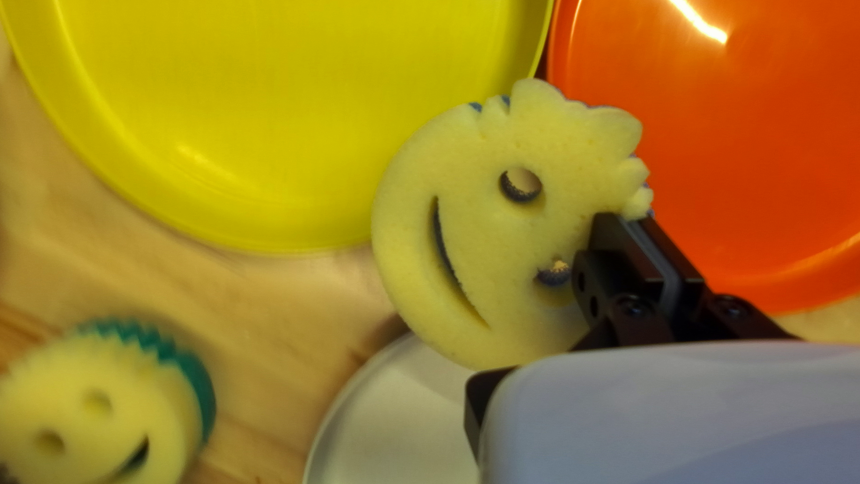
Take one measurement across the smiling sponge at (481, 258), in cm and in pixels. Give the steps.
Physical span ≈ 9.7 cm
Endpoints: (435, 349), (564, 98)
Apparent span = √((564 − 435)² + (349 − 98)²) = 282 px
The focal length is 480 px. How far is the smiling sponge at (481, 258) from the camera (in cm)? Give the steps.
Distance = focal length × physical span ÷ apparent span = 480 × 9.7 ÷ 282 = 16.5 cm
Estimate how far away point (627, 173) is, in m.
0.143
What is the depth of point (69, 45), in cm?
23.5
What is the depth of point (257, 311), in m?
0.276
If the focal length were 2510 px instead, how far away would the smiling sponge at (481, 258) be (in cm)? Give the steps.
Distance = focal length × physical span ÷ apparent span = 2510 × 9.7 ÷ 282 = 86.3 cm
